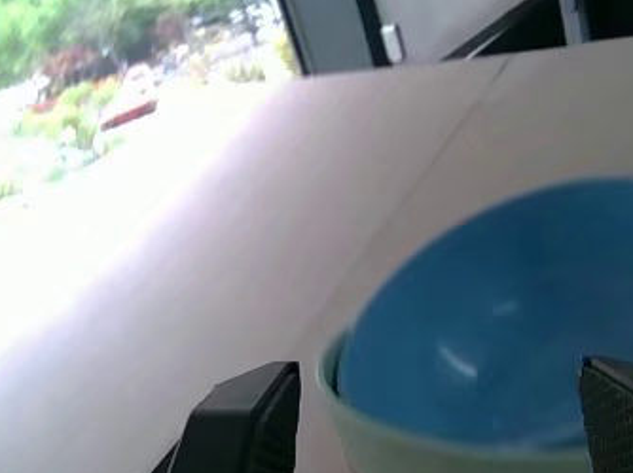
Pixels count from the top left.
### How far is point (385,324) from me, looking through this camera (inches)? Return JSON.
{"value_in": 10.3}

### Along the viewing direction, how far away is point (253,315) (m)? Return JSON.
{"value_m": 0.425}

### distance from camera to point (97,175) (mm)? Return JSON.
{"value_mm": 740}

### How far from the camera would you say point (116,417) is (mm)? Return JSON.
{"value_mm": 382}

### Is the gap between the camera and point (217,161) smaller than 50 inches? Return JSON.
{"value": true}

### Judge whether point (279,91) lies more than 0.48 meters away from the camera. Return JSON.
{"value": true}

